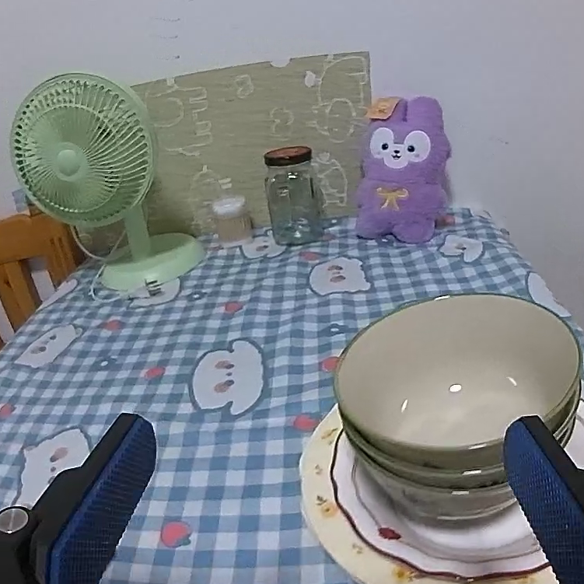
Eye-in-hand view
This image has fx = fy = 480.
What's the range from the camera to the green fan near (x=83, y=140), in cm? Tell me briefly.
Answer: Estimated at 51.5 cm.
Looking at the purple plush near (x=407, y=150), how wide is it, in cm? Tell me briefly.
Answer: Looks like 12.1 cm.
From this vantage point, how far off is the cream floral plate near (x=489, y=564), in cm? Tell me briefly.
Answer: Estimated at 20.0 cm.
